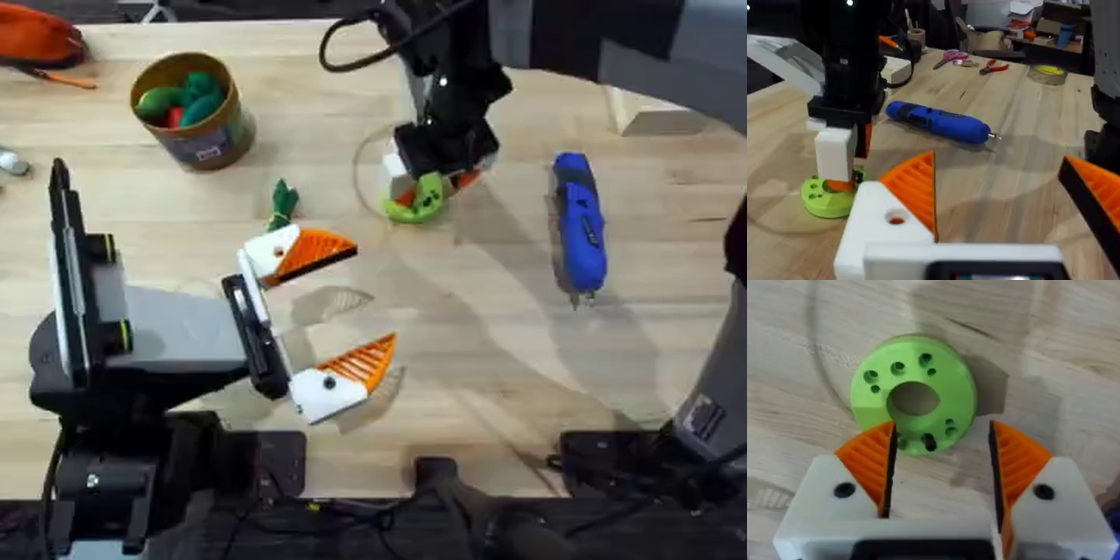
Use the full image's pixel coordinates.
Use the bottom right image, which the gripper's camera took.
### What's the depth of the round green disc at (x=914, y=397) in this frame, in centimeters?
It's 21.3 centimeters away.

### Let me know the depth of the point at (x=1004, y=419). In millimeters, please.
Around 224 millimeters.

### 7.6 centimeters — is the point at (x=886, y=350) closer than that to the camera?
Nope.

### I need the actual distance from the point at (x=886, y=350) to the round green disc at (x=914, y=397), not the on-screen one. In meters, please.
Roughly 0.046 meters in a straight line.

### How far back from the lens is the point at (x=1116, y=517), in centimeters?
Estimated at 25.0 centimeters.

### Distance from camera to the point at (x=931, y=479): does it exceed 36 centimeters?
Nope.

